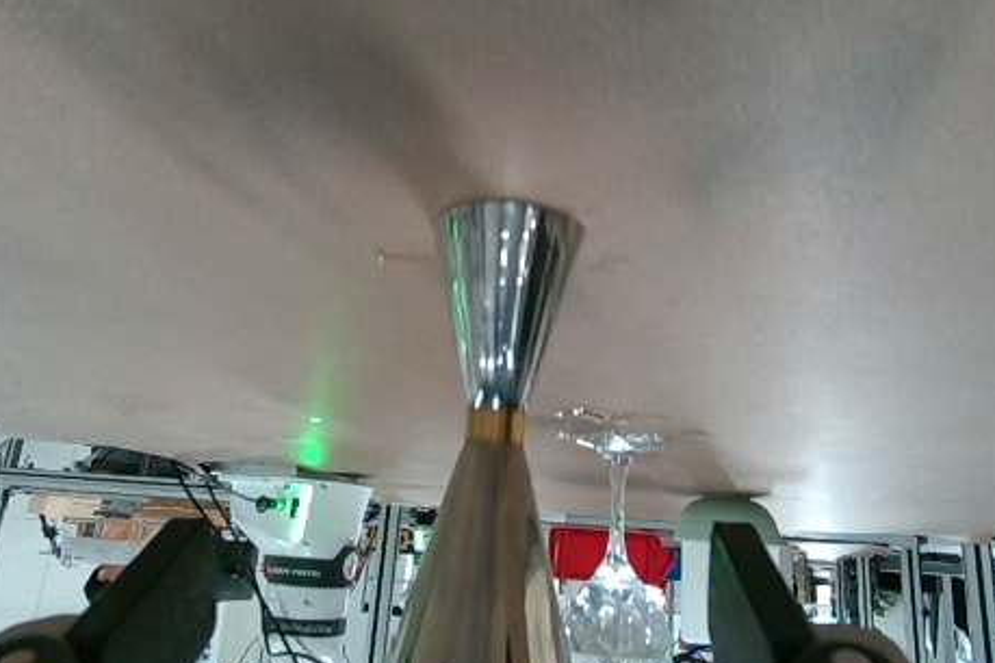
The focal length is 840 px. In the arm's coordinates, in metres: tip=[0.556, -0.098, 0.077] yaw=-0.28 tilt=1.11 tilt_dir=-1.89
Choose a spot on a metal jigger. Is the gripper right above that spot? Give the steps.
Metal jigger: at (480, 648)
Where the gripper would land: (488, 176)
Error right in the picture ≈ 0.005 m
Error up in the picture ≈ -0.016 m
Picture right, in the arm's axes = (cos(yaw), sin(yaw)) = (cos(-0.28), sin(-0.28)) = (0.961, -0.276)
Picture up, in the arm's axes = (-sin(yaw), cos(yaw)) = (0.276, 0.961)
Move = error right × picture right + error up × picture up = 0.005 × (0.961, -0.276) + (-0.016) × (0.276, 0.961) = (0.000, -0.017) m
New position = tip + move = (0.556, -0.098) + (0.000, -0.017) = (0.556, -0.115) m
Length of the move = √(0.000² + (-0.017)²) = 0.017 m
Lined up (within 0.02 m)? 0.017 < 0.02, so yes
